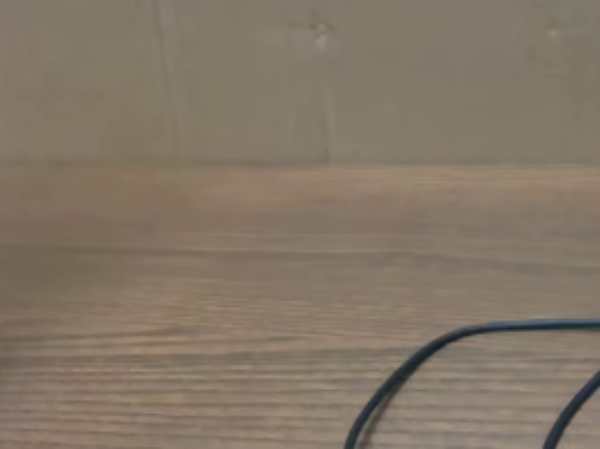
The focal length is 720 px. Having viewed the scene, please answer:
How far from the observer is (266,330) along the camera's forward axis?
44.3 cm

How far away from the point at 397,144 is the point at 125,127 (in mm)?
264

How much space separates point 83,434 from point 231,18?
379mm

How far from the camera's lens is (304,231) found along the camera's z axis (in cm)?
54.7

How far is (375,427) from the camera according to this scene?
1.178ft

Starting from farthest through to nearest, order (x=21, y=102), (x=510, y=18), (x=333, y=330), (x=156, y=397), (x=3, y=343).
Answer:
(x=21, y=102), (x=510, y=18), (x=3, y=343), (x=333, y=330), (x=156, y=397)

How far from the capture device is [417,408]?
36.6 centimetres

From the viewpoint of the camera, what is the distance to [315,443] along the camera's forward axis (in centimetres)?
35.4

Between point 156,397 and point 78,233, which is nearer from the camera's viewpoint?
point 156,397

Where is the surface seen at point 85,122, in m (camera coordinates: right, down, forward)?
(-0.208, -0.100, 0.708)

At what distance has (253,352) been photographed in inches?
16.70

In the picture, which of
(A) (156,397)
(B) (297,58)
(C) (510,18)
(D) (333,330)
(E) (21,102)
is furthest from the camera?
(E) (21,102)

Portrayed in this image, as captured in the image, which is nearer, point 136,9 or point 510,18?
point 510,18

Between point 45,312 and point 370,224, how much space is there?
0.237 m

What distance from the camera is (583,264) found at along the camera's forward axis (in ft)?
1.513

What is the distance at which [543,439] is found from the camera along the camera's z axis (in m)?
0.337

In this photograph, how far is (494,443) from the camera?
339 mm

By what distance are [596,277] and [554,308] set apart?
4.5 cm

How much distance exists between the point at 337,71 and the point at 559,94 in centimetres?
18.6

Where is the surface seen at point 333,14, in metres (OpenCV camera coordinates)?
(0.029, -0.177, 0.596)

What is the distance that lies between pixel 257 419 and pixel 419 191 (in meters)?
0.274

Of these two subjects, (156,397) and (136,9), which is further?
(136,9)

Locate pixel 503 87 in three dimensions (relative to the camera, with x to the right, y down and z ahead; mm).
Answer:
(170, -114, 584)
